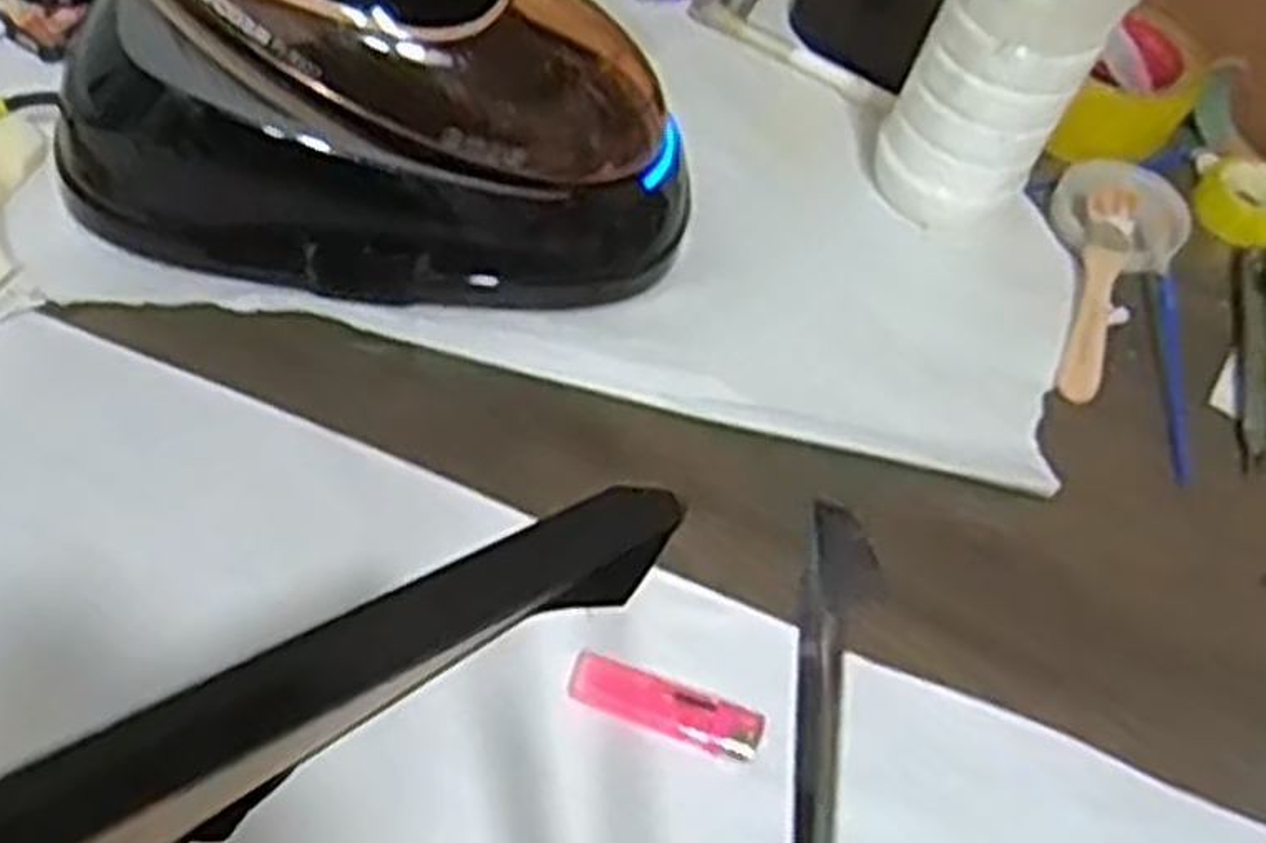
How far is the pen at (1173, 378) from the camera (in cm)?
64.2
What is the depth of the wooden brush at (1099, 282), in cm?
65.6
